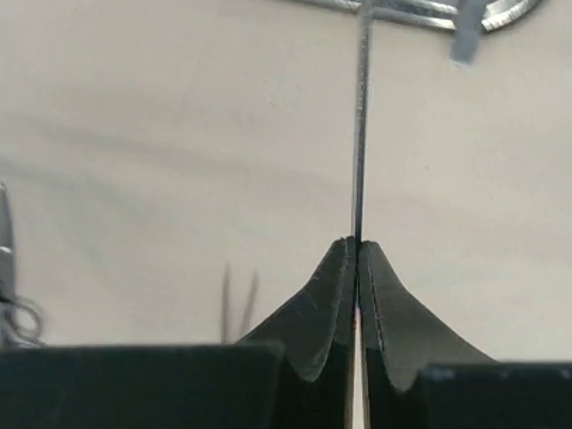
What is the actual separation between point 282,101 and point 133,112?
0.239ft

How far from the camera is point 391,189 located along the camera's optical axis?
0.267 metres

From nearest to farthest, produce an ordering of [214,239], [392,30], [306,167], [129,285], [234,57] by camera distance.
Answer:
1. [392,30]
2. [234,57]
3. [306,167]
4. [214,239]
5. [129,285]

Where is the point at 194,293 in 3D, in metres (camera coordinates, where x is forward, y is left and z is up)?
(0.325, 0.050, -0.044)

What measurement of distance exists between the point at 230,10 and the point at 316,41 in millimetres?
39

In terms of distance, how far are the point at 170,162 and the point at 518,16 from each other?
0.175 meters

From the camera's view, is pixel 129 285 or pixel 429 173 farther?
pixel 129 285

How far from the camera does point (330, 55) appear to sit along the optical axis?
24.0 cm

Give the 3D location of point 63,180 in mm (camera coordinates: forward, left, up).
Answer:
(303, 114, 18)

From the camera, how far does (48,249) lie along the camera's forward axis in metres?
0.330

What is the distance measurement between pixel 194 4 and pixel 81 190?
0.119 m

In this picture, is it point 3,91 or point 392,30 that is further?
point 3,91

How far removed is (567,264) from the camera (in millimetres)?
268

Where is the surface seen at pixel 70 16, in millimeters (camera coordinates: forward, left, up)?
(256, 95, 88)

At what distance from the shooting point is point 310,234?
29.0cm

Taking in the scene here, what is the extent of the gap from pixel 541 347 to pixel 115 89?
0.852 ft

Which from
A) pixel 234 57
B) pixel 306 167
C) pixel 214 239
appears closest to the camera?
pixel 234 57

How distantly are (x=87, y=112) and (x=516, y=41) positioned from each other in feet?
0.660

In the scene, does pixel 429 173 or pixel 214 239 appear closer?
pixel 429 173

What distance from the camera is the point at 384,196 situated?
27.0 centimetres

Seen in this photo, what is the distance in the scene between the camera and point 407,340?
0.263 feet

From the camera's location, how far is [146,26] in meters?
0.251

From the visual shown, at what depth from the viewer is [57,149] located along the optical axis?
0.294 metres
